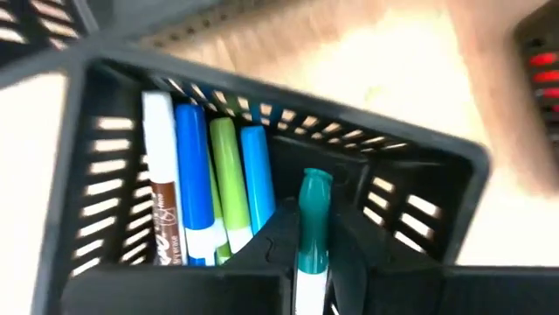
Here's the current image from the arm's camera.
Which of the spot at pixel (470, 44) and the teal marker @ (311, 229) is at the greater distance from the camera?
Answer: The spot at pixel (470, 44).
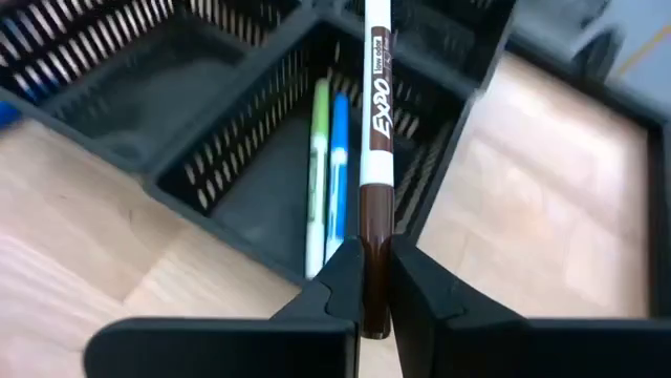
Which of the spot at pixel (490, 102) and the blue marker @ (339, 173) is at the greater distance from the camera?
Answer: The spot at pixel (490, 102).
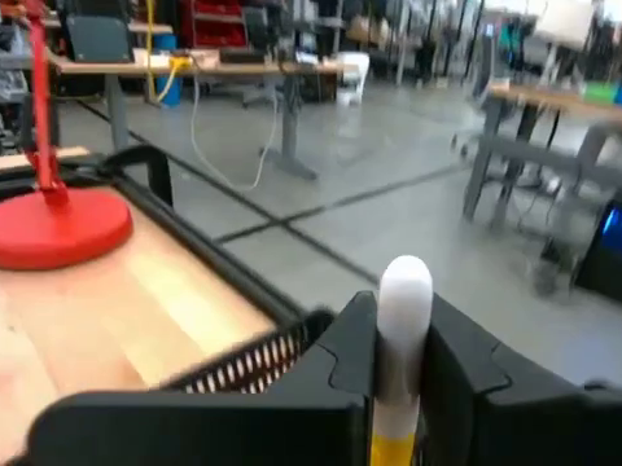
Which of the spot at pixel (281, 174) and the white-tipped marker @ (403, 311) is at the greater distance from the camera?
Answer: The spot at pixel (281, 174).
